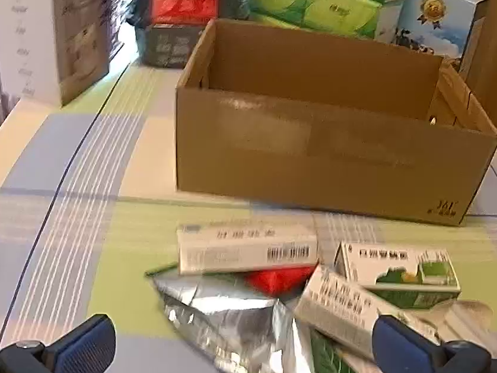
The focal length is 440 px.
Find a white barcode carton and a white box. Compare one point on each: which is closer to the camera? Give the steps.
White barcode carton: pixel (246, 247), depth: about 37.6 cm
White box: pixel (53, 32), depth: about 51.7 cm
Comparison: 37.6 < 51.7
Closer: white barcode carton
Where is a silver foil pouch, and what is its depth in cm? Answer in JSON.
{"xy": [246, 335], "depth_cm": 32.2}
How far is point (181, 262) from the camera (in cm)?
36.3
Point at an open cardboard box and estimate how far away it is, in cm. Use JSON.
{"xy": [331, 157], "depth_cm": 43.8}
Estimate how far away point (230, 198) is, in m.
0.489
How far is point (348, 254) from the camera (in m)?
0.400
